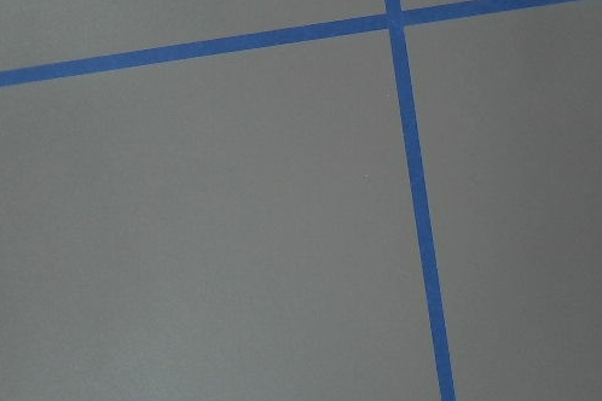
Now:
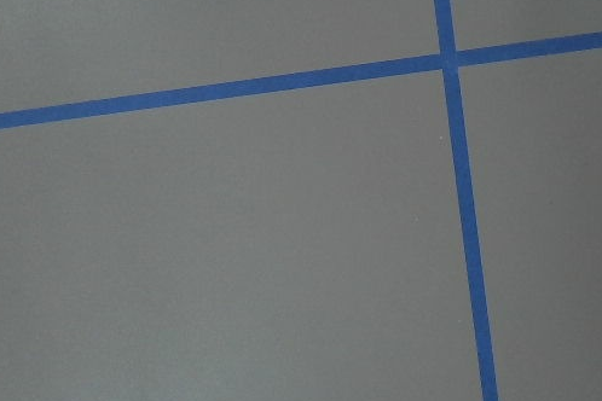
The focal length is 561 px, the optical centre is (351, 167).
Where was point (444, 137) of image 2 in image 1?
[391, 95]
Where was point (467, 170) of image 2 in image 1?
[414, 127]
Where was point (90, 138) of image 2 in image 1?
[47, 100]
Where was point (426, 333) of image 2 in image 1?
[377, 286]
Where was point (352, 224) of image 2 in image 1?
[304, 181]
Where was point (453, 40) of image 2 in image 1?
[399, 0]
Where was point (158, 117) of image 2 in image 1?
[114, 79]
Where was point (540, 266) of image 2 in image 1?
[487, 219]
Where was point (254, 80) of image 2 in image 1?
[206, 41]
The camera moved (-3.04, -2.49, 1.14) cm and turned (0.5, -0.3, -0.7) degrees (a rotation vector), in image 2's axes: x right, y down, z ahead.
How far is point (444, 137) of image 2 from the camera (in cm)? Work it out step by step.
Match in image 1: (391, 95)
Lens distortion: small
Without the rotation = (391, 95) rotated by (-0.5, 0.3, 0.7) degrees = (395, 100)
Shift in x = 395 - 444 = -49 px
Pixels from centre = 395 - 351 = 44 px
Depth = (focal length × move right - pixels from centre × move ahead) / shift = (561 × (-3.04) - 44 × 1.14) / (-49) = (-1705.44 - 50.16) / (-49) = -1755.6 / (-49) = 35.8 cm
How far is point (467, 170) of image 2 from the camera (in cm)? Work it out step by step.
Match in image 1: (414, 127)
Lens distortion: small
Without the rotation = (414, 127) rotated by (-0.5, 0.3, 0.7) degrees = (417, 133)
Shift in x = 417 - 467 = -50 px
Pixels from centre = 417 - 351 = 66 px
Depth = (focal length × move right - pixels from centre × move ahead) / shift = (561 × (-3.04) - 66 × 1.14) / (-50) = (-1705.44 - 75.24) / (-50) = -1780.68 / (-50) = 35.6 cm
